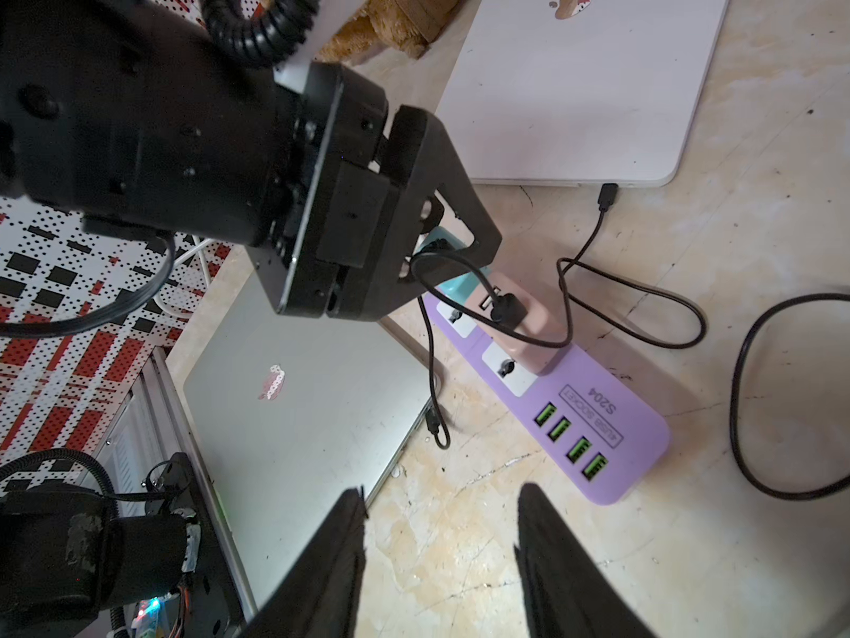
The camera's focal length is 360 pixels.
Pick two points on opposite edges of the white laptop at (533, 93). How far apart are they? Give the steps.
True size ≈ 20.7 cm
Edges: (444, 93), (699, 93)
Size in the image = 699 - 444 = 255 px
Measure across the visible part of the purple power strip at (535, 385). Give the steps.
True size ≈ 4.7 cm
Edges: (509, 409), (578, 347)
Size in the image = √((578 - 509)² + (409 - 347)²) = 93 px
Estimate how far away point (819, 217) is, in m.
0.175
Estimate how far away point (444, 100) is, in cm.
34.0
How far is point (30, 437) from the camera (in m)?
0.500
